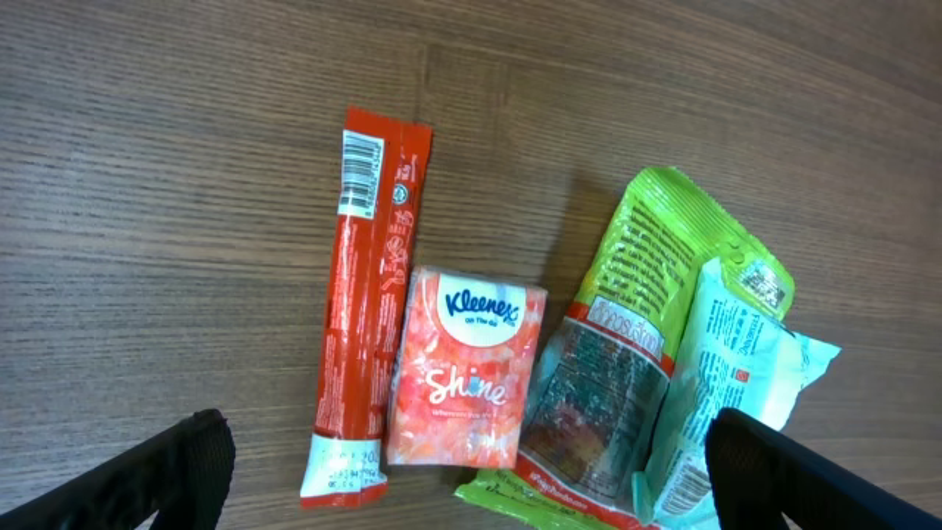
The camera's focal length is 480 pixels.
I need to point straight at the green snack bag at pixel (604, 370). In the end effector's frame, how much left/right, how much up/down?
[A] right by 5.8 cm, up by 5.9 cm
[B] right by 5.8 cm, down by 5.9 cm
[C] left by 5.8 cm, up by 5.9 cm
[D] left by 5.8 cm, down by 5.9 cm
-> B
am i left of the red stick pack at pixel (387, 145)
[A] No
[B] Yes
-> A
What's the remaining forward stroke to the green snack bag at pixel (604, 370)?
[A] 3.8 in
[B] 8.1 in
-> A
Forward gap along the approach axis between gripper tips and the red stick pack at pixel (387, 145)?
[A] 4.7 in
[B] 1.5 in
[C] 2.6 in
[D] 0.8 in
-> A
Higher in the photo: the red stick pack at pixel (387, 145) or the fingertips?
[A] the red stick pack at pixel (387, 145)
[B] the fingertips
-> A
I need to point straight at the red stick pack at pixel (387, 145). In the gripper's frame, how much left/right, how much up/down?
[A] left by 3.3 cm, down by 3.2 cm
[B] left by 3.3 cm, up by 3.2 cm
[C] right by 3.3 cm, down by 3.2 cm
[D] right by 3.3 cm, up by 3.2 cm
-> B
